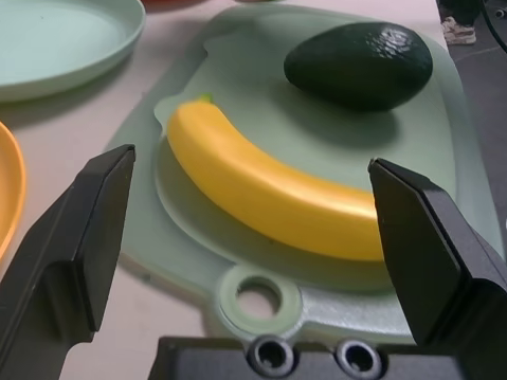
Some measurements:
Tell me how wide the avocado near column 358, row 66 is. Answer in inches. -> 2.1 inches
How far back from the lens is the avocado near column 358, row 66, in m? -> I'd say 0.247 metres.
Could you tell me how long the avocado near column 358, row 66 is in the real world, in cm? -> Roughly 8.9 centimetres at its longest.
